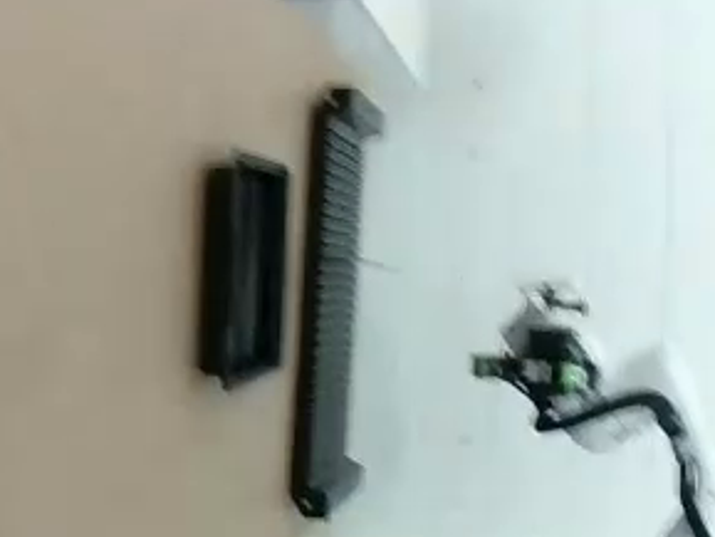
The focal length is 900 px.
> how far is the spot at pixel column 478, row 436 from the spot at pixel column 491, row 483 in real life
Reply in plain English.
Around 0.4 feet, point to point.
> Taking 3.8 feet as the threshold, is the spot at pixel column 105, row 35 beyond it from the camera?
no
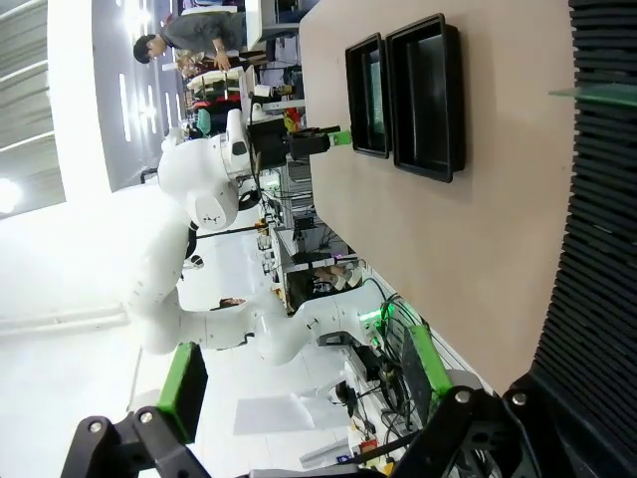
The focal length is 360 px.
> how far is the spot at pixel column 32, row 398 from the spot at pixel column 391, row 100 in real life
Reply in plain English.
Around 14.4 feet, point to point.
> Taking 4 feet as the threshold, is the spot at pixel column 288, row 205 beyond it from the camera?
yes
